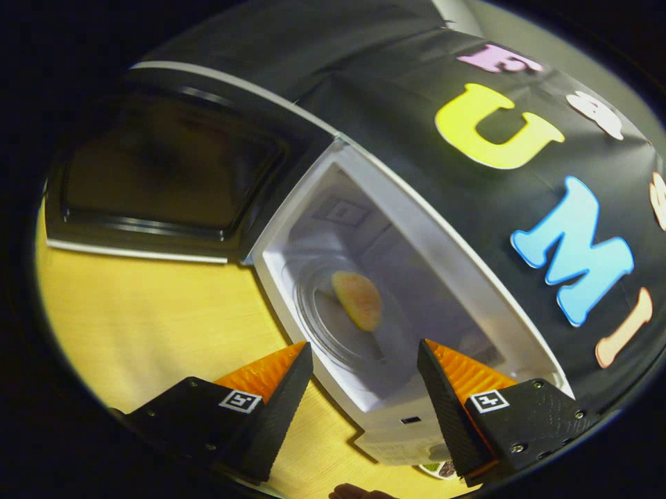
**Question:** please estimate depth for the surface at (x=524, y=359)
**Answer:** 9.1 centimeters

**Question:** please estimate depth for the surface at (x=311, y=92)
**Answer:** 55.5 centimeters

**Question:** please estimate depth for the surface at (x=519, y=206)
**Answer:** 37.6 centimeters

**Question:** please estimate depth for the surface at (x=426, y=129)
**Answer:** 49.4 centimeters

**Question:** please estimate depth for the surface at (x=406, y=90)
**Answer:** 48.5 centimeters

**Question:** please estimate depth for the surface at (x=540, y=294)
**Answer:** 33.8 centimeters

